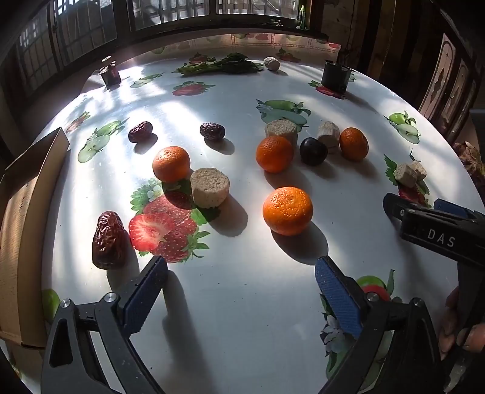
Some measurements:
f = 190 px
Q1. To swap the places of the mandarin at (288, 207) and the wrinkled red date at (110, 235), which way in the image must the wrinkled red date move, left or right?
A1. right

Q2. Which way do you tap the wrinkled red date, right or left in this view, to open the gap between it and the mandarin at (288, 207)?
A2. left

